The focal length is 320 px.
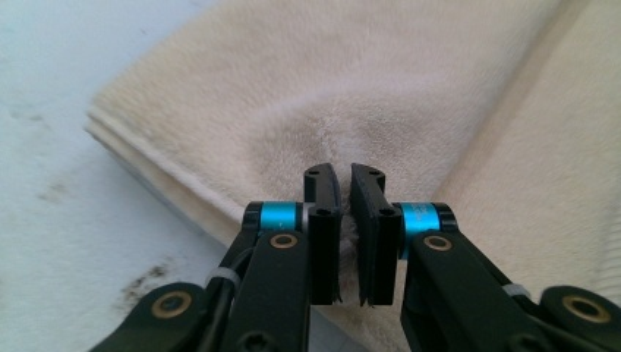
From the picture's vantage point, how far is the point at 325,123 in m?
0.141

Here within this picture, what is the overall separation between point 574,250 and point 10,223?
240 mm

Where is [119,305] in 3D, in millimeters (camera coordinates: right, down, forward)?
(-73, 49, 121)

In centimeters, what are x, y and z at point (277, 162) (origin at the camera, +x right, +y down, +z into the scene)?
(-1.4, -0.6, 13.3)

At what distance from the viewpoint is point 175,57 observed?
155mm

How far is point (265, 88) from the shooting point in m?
0.162

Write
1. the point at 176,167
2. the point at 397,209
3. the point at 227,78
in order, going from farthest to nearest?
the point at 227,78
the point at 176,167
the point at 397,209

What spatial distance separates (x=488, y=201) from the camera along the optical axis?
0.457 ft

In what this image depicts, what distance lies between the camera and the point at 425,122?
0.151 meters

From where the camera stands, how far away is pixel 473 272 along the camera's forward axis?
6.1 centimetres

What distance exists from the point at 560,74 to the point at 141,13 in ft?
0.886

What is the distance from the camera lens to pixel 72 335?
0.116 m

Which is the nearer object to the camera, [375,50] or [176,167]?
[176,167]

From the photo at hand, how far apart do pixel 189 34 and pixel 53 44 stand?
11.5 centimetres

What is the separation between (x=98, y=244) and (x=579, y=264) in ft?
0.643

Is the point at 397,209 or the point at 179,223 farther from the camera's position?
the point at 179,223

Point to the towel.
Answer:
(366, 88)

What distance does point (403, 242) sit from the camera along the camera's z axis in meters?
0.080
